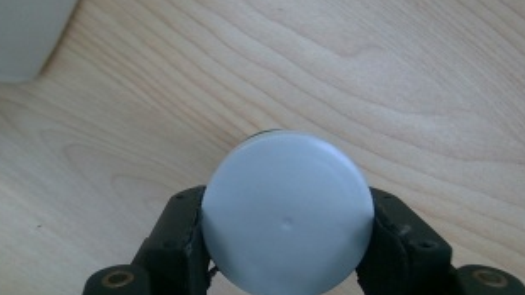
the round white cap measured width (centimetres): 4.1
camera depth of the round white cap (centimetres): 8.6
